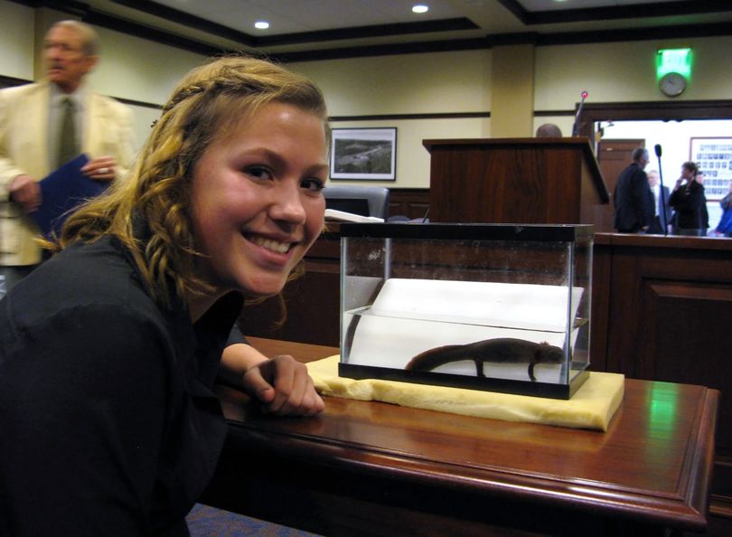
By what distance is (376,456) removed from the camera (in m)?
0.86

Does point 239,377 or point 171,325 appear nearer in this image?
point 171,325

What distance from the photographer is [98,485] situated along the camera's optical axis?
71 centimetres

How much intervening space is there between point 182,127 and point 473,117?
853 centimetres

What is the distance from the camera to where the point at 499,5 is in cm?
740

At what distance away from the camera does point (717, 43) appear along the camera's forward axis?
7875 mm

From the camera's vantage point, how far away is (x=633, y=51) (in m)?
8.27

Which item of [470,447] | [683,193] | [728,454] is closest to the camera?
[470,447]

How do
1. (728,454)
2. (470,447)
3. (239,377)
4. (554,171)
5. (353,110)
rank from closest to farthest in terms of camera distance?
(470,447) → (239,377) → (728,454) → (554,171) → (353,110)

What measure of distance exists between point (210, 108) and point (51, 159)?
1911mm

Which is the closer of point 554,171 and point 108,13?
point 554,171

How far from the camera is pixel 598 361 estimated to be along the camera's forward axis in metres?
2.44

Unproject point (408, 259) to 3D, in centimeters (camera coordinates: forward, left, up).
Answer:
(122, -7, 1)

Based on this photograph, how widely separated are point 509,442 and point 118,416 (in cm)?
48

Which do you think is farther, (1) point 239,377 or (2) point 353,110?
(2) point 353,110

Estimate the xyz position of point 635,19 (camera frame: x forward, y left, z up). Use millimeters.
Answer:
(7852, -2956, 2729)

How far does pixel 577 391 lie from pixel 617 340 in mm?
1435

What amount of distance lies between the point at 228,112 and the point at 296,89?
11cm

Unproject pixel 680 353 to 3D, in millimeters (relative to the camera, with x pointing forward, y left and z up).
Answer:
(2311, -1013, -275)

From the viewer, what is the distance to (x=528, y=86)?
8.61 metres

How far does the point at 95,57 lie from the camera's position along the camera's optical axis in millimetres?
2697

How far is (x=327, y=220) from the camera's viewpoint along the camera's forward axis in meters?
2.60

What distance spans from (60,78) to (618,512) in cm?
251
